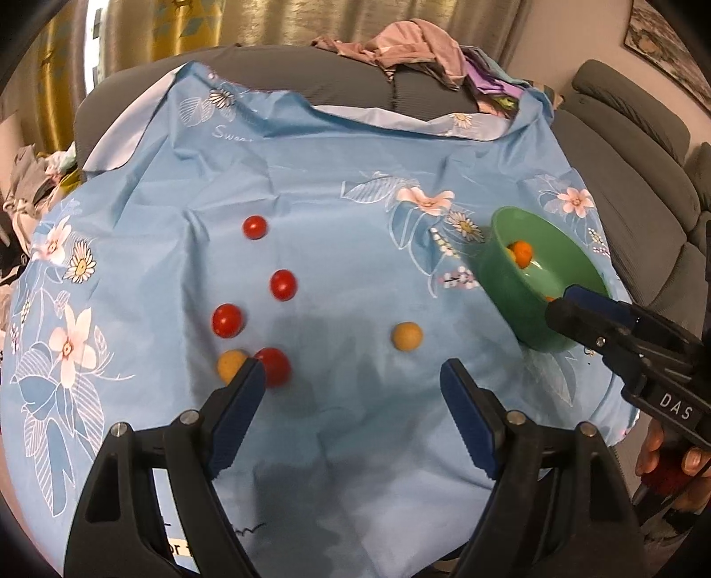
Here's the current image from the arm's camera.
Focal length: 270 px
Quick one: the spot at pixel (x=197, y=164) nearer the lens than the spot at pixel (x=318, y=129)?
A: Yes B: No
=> A
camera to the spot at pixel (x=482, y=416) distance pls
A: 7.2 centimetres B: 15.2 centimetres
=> A
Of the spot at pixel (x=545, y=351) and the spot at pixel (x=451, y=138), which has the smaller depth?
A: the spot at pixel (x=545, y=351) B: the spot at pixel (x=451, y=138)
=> A
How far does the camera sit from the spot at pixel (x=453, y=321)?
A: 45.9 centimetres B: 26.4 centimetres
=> B
